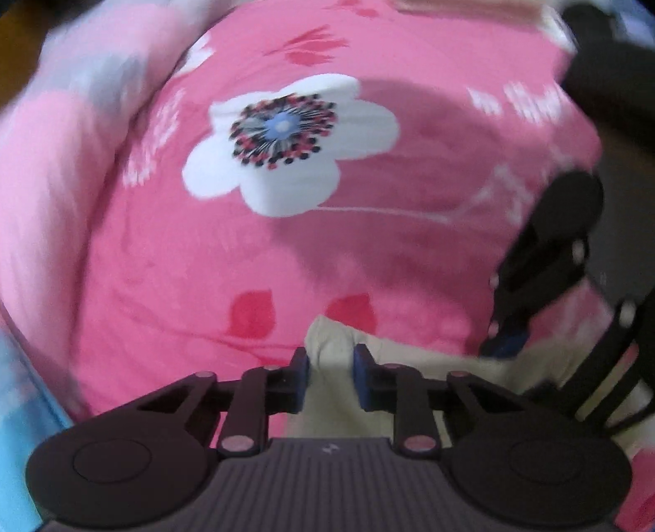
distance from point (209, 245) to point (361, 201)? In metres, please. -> 0.152 metres.
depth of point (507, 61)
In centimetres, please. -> 29.1 centimetres.
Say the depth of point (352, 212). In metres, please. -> 0.269 metres.
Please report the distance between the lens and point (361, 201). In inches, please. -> 10.7 inches.
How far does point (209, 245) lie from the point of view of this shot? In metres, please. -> 0.291 metres.
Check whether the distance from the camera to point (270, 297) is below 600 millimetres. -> Yes.
